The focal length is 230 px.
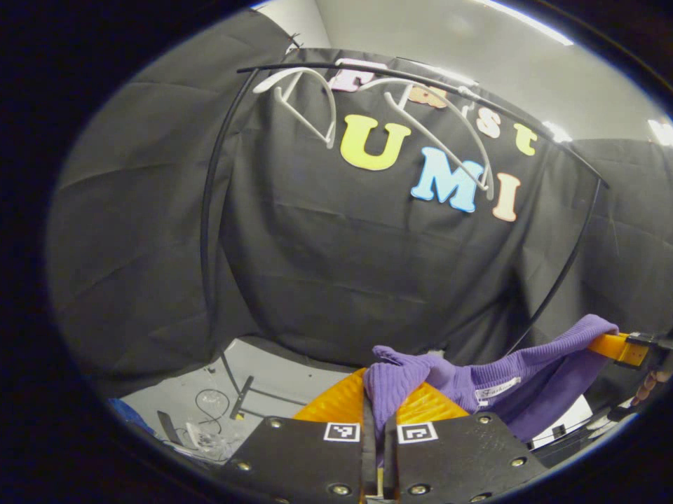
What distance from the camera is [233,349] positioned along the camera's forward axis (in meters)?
1.16

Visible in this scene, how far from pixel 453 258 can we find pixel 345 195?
0.57 metres

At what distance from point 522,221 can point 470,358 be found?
33.77 inches

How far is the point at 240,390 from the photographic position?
2.969 feet

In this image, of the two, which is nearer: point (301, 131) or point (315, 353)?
point (301, 131)

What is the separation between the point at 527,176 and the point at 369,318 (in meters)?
1.12

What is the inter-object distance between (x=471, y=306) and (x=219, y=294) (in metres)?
1.33

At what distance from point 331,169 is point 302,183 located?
0.14m

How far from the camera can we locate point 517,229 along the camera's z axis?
0.77m

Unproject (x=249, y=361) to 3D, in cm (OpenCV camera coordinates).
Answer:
(-54.8, 72.4, 111.6)

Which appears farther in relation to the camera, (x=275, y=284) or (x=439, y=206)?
(x=275, y=284)

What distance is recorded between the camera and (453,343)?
3.148 feet

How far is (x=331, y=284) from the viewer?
3.377 ft

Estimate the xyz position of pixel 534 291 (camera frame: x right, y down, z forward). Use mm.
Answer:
(957, 222, 760)

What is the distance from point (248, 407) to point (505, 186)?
1.75 m

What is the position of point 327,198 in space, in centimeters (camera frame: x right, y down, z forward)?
(-4.4, -25.4, 91.3)

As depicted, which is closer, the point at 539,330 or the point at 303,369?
the point at 539,330

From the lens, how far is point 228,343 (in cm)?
120.3

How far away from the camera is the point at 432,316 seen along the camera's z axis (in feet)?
3.14

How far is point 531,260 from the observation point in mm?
755

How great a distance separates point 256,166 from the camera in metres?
0.91
